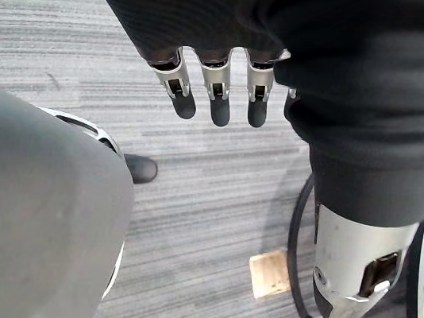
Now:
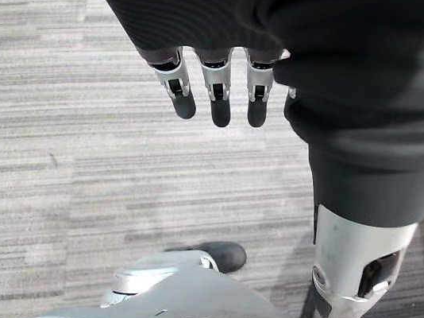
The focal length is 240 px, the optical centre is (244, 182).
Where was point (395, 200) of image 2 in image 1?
on the gripper
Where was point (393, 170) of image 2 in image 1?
on the gripper
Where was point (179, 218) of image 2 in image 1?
[193, 145]
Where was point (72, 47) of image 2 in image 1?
out of view
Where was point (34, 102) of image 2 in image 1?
[16, 11]
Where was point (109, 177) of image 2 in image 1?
[120, 103]
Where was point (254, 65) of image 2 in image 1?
on the gripper
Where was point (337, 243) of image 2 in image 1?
on the gripper
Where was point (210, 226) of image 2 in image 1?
[221, 153]
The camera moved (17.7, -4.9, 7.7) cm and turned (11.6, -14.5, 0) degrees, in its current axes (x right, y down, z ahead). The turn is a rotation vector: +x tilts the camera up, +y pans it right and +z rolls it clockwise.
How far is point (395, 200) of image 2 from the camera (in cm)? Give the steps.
Same point in image 1: it moves with the camera, so can't triangulate
Depth by eye ≈ 7.1 cm
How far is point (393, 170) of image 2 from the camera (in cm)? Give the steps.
Same point in image 1: it moves with the camera, so can't triangulate
Depth by eye ≈ 6.4 cm
